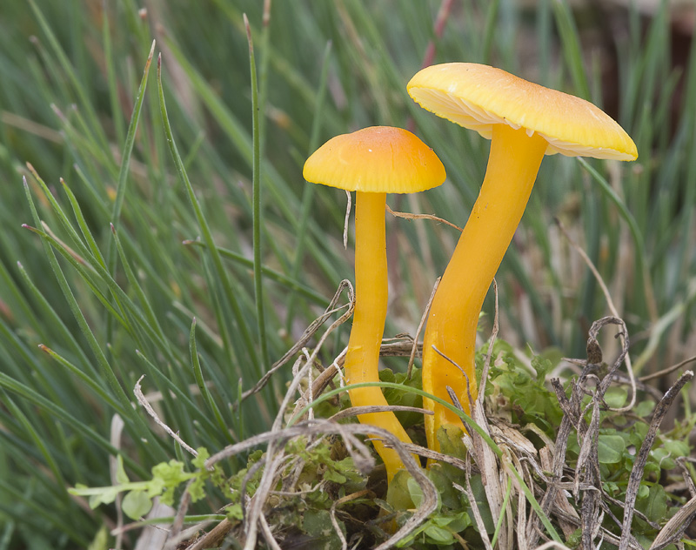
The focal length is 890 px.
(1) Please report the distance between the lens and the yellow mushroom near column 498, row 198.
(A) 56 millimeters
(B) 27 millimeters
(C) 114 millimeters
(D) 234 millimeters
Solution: C
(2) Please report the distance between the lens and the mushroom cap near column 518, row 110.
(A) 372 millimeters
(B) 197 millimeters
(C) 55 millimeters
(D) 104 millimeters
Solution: D
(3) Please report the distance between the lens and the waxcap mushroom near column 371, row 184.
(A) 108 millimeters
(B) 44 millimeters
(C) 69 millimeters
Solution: A
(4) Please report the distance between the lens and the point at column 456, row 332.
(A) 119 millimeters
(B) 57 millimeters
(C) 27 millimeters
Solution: A
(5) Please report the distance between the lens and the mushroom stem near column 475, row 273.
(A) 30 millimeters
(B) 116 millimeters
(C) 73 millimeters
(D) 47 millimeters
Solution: B
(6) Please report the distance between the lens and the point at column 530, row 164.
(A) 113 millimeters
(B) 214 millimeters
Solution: A
